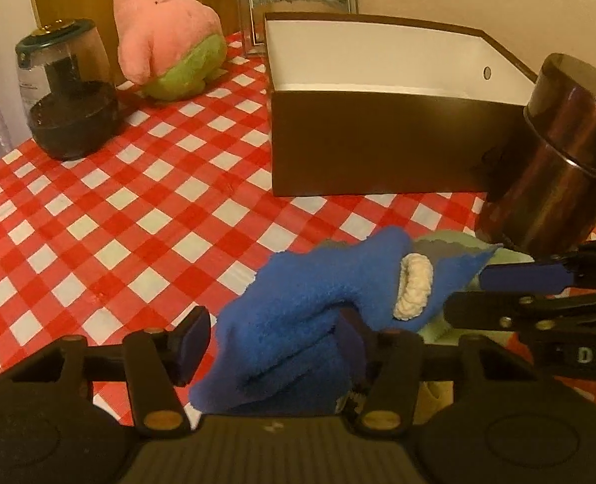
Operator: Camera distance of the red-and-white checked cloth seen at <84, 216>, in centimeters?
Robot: 34.1 centimeters.
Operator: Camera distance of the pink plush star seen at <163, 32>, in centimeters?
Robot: 39.8 centimeters.
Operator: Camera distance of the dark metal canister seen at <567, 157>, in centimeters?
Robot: 21.8 centimeters.
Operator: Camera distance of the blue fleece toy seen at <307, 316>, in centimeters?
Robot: 17.6 centimeters.
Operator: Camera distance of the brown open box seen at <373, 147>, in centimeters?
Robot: 33.0 centimeters.
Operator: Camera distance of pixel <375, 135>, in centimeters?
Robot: 31.9 centimeters.
